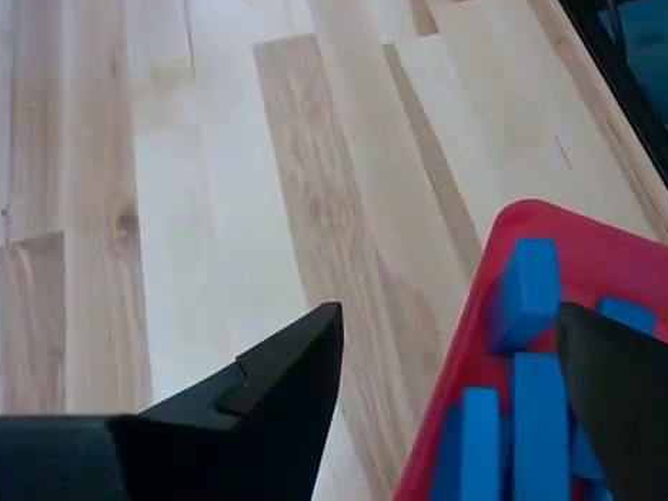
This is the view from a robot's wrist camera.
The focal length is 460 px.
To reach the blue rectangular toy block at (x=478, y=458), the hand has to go right.
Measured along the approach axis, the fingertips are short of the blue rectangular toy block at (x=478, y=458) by 1.8 inches.
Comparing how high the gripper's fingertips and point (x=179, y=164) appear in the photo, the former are lower.
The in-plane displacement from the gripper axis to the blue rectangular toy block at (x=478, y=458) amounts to 0.7 inches to the right and 3.3 inches down.
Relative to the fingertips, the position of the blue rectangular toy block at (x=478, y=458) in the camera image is lower.
